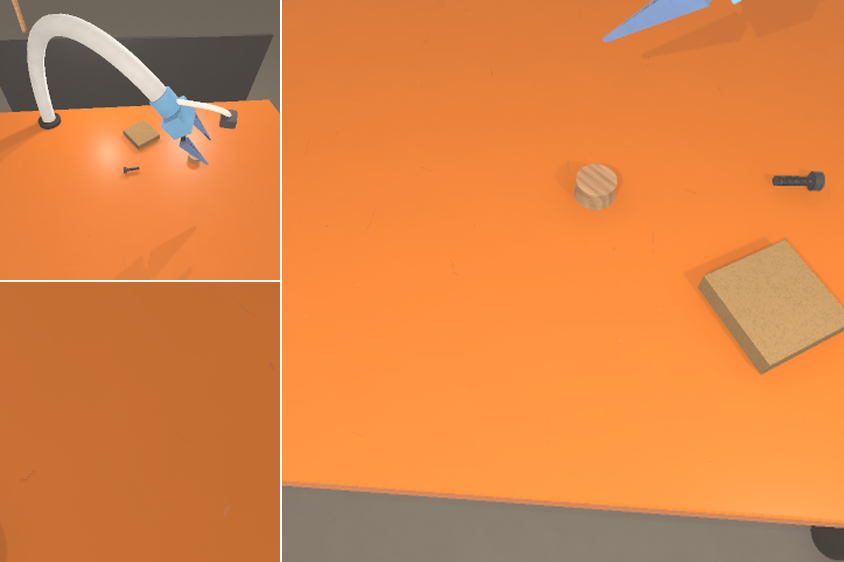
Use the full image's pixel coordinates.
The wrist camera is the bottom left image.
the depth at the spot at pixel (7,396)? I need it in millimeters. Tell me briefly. 289 millimeters or so.
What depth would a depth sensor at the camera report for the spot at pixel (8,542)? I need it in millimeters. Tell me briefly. Around 289 millimeters.
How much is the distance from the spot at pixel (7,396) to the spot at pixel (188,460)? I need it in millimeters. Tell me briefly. Somewhere around 69 millimeters.
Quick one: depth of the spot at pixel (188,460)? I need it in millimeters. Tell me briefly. 286 millimeters, roughly.
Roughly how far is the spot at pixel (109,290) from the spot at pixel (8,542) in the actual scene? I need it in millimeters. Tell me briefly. They're about 97 millimeters apart.
